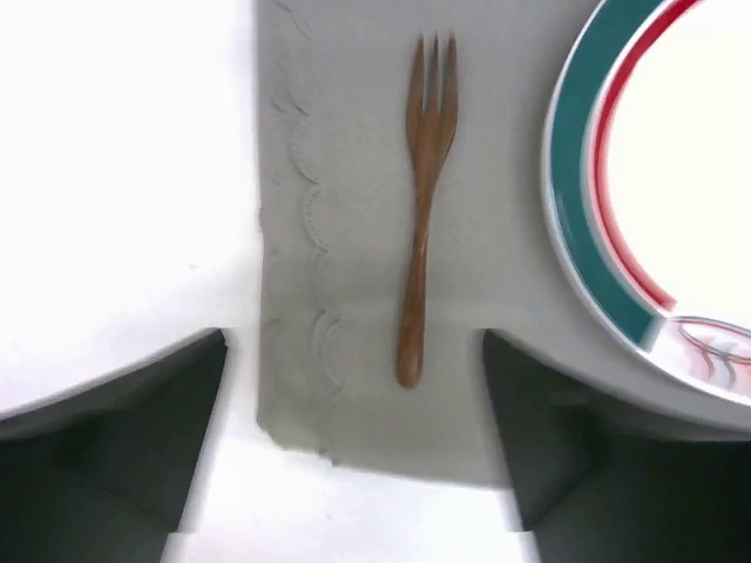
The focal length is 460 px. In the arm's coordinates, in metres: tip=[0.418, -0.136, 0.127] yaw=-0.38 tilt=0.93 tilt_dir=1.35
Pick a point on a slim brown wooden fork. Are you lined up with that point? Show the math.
Slim brown wooden fork: pixel (420, 223)
Spot straight below the gripper: (403, 322)
Error right in the image ≈ 0.010 m
Error up in the image ≈ 0.051 m
Image right, in the arm's axes = (cos(yaw), sin(yaw)) = (cos(-0.38), sin(-0.38)) = (0.929, -0.371)
Image up, in the arm's axes = (-sin(yaw), cos(yaw)) = (0.371, 0.929)
Move = error right · image right + error up · image up = 0.010 · (0.929, -0.371) + 0.051 · (0.371, 0.929) = (0.028, 0.044) m
Target = tip + move = (0.418, -0.136) + (0.028, 0.044) = (0.446, -0.092) m
Length of the move = √(0.028² + 0.044²) = 0.052 m
Lined up (within 0.02 m)? 0.052 ≥ 0.02, so no
